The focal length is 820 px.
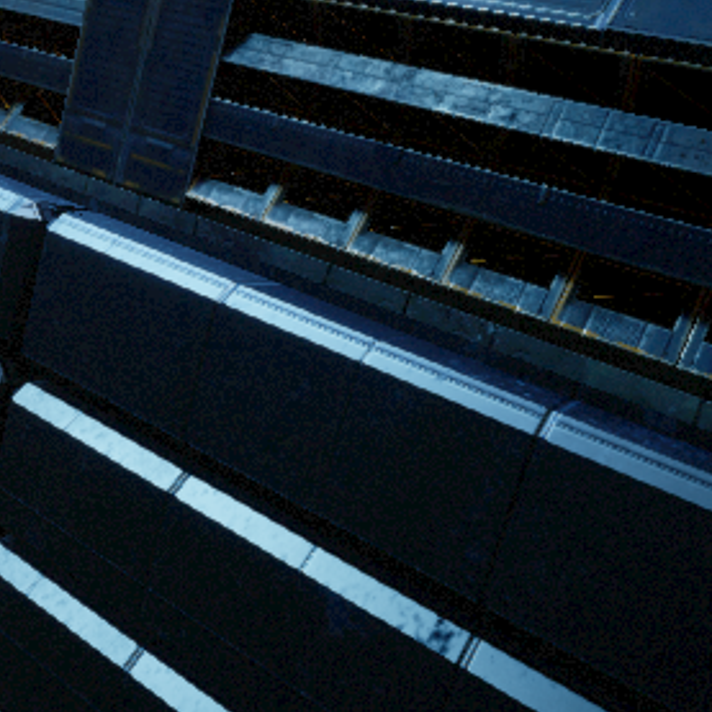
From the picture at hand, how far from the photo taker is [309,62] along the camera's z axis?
3842 millimetres

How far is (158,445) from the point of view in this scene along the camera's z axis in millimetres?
4095

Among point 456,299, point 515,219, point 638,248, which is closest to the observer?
point 638,248

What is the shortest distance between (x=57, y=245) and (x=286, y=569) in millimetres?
1969

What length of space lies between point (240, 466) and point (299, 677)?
91cm

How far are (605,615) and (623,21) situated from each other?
88.6 inches

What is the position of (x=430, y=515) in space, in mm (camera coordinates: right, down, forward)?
(278, 601, 3235)

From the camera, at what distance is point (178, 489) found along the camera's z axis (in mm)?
3856

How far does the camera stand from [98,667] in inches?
164

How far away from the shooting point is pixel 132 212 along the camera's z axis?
4378mm

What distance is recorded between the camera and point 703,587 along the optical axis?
280 cm

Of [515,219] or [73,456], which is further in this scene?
[73,456]

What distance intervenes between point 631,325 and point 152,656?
2.74 meters

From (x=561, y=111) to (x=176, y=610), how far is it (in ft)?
9.20

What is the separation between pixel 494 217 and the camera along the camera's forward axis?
136 inches

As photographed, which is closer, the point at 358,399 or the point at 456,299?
the point at 358,399

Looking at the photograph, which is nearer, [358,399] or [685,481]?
[685,481]

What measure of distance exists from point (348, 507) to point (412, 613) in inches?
18.9

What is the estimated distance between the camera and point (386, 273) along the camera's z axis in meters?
4.07

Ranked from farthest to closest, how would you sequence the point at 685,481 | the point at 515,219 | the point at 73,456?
the point at 73,456, the point at 515,219, the point at 685,481

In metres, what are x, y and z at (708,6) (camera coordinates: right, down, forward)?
(1.37, -1.37, 3.19)

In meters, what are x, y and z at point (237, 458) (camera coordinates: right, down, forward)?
(-0.53, 0.44, 3.65)

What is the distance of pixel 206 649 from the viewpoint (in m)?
3.82
